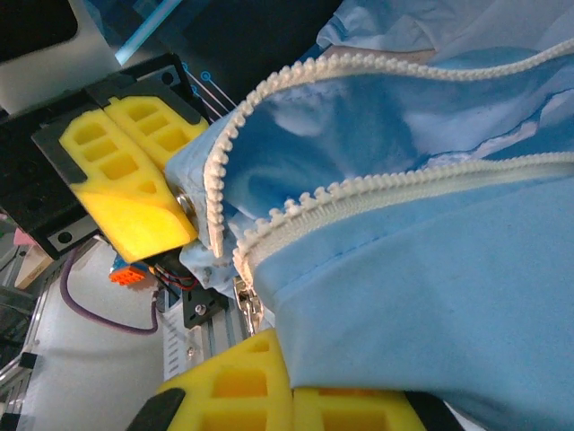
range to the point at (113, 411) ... 18 in
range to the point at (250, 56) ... 25 in
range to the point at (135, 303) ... 22 in
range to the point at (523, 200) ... 3 in
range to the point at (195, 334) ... 17 in
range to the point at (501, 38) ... 12 in
